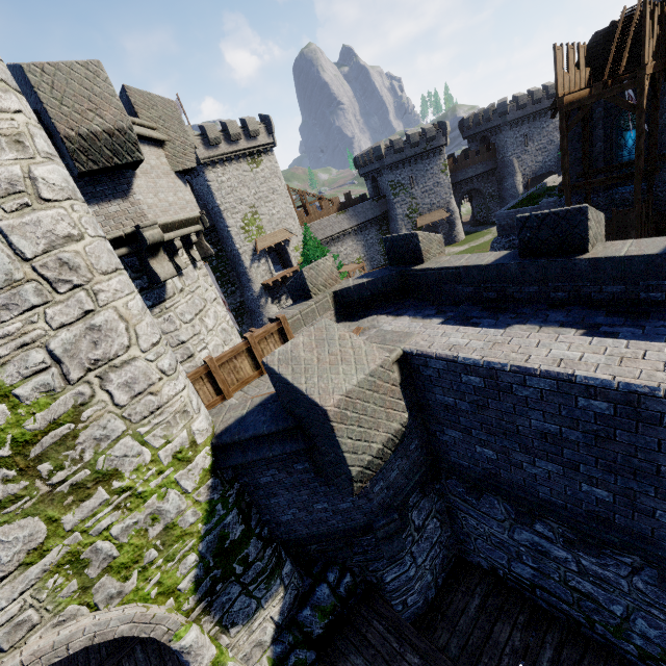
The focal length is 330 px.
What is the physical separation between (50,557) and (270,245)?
1534 inches

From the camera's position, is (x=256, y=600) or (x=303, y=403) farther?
(x=256, y=600)

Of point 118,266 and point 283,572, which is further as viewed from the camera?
point 283,572

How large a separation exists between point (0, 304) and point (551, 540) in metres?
9.17

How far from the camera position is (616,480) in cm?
424

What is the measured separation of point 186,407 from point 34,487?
1.79m

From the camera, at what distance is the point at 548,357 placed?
4.42 meters

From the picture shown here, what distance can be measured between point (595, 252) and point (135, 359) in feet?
28.0

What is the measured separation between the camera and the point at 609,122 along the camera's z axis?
20594 millimetres

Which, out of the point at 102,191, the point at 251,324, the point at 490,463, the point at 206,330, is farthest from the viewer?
the point at 251,324

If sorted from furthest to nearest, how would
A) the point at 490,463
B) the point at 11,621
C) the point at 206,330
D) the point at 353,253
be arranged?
the point at 353,253, the point at 206,330, the point at 490,463, the point at 11,621

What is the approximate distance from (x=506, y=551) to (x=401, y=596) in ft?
8.64

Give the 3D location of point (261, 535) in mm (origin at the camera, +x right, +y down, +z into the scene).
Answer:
(-1276, 3623, 5961)

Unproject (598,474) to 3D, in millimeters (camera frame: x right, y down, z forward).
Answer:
(3493, 1853, 4375)

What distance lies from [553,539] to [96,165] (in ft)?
38.3

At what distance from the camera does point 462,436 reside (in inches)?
232

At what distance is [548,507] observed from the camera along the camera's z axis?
5195 mm

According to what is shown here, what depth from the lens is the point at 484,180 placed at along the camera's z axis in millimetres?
55375

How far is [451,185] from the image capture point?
51.2 m

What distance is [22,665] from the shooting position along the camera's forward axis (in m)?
3.75

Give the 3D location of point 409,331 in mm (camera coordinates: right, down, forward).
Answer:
(1468, -30, 6391)

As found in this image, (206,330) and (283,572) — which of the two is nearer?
(283,572)

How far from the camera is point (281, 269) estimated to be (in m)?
44.9
